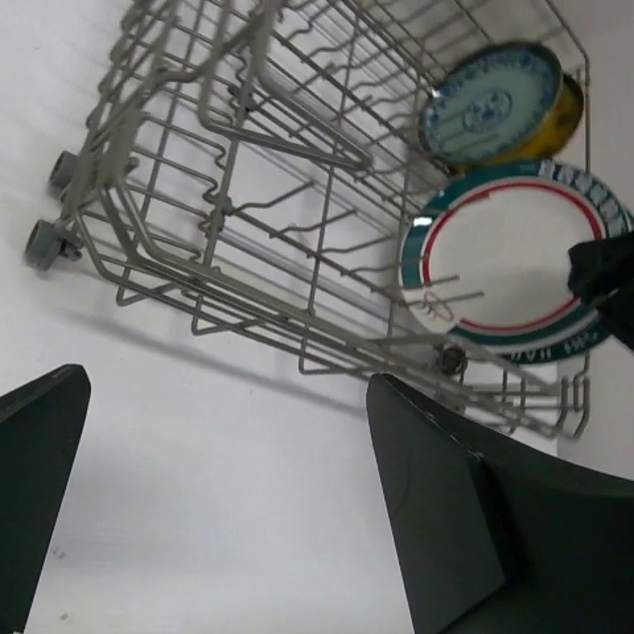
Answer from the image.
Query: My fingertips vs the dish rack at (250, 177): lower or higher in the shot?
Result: Lower
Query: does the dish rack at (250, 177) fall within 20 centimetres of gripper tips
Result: Nope
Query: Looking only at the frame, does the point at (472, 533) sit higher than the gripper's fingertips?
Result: Nope
